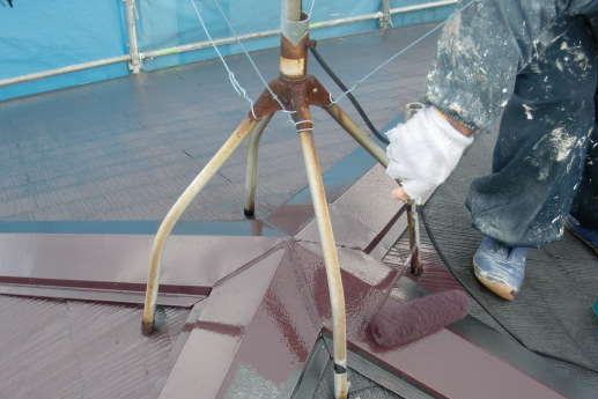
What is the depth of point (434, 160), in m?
1.191
